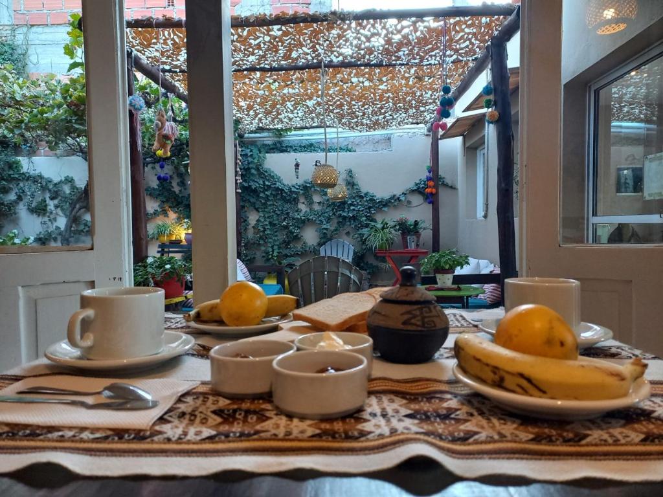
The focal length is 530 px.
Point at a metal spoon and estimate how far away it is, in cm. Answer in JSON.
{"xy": [105, 391], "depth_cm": 49.4}
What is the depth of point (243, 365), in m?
0.486
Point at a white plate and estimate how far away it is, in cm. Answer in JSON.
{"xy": [551, 404], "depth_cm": 41.2}
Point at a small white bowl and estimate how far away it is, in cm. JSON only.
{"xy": [320, 386], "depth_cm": 43.2}
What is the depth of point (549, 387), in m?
0.428
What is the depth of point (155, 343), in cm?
59.2
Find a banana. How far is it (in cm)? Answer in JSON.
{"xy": [545, 371], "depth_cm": 43.4}
